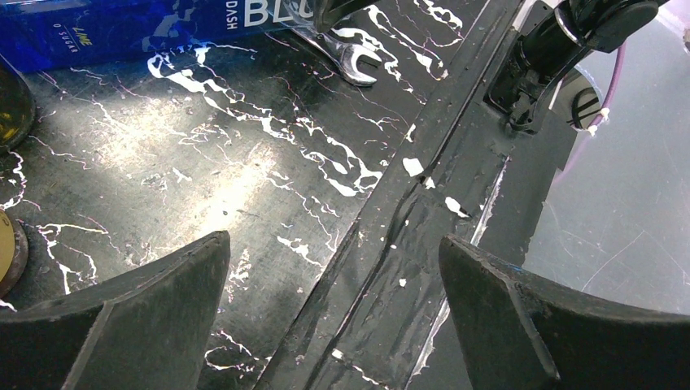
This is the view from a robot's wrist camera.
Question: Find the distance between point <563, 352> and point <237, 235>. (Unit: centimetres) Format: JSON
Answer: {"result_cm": 23.2}

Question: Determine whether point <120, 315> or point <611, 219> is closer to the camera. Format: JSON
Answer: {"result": "point <120, 315>"}

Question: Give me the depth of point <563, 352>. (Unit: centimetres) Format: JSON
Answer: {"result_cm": 6.8}

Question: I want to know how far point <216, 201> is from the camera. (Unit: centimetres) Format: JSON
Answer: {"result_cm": 26.9}

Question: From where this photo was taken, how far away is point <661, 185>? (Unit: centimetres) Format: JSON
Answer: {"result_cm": 41.9}

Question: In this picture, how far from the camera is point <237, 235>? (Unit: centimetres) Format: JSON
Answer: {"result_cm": 26.6}

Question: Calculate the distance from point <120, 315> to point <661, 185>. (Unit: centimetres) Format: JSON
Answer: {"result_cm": 55.8}

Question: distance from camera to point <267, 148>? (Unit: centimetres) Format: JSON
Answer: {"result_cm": 29.3}

